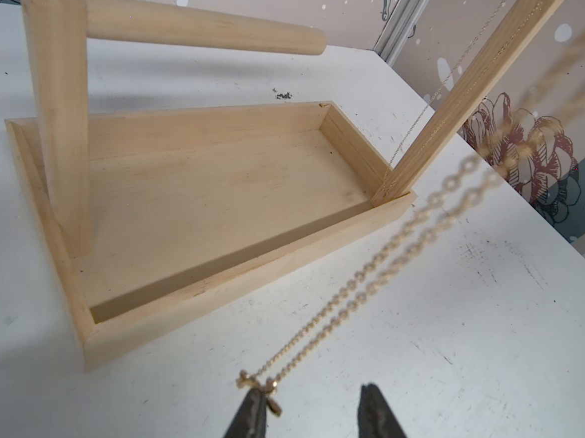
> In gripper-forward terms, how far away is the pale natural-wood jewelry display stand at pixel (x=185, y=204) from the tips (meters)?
0.178 meters or so.
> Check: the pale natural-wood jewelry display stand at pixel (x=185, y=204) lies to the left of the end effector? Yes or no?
Yes.
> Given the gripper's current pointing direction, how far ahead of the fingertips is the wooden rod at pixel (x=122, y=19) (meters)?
Around 0.085 meters to go.
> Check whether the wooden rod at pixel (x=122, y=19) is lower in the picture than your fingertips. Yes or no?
No.
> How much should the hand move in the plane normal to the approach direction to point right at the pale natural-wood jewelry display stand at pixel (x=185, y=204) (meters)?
To center the pale natural-wood jewelry display stand at pixel (x=185, y=204) on the tool axis, the gripper moves 0.100 meters to the left and 0.030 meters down.
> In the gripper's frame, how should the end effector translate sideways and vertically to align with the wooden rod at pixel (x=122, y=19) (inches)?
To line the gripper up with the wooden rod at pixel (x=122, y=19) in its own frame, it should move 2.9 inches to the left and 3.6 inches up.
